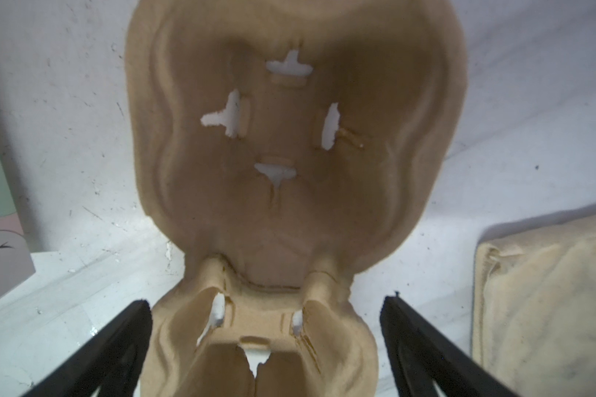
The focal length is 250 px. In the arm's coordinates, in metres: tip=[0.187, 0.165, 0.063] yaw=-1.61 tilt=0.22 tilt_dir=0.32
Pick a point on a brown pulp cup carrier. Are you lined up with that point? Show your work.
Brown pulp cup carrier: at (296, 128)
Going straight down, the gripper lands at: (261, 298)
Gap right in the picture ≈ 0.015 m
Gap up in the picture ≈ 0.060 m
Picture right, in the arm's axes = (cos(yaw), sin(yaw)) = (cos(-1.61), sin(-1.61)) = (-0.039, -0.999)
Picture up, in the arm's axes = (-sin(yaw), cos(yaw)) = (0.999, -0.039)
Move = gap right · picture right + gap up · picture up = 0.015 · (-0.039, -0.999) + 0.060 · (0.999, -0.039) = (0.059, -0.017) m
Target = tip + move = (0.187, 0.165) + (0.059, -0.017) = (0.246, 0.148) m
Distance to move = √(0.059² + (-0.017)²) = 0.061 m
Lined up (within 0.02 m)? 0.061 ≥ 0.02, so no
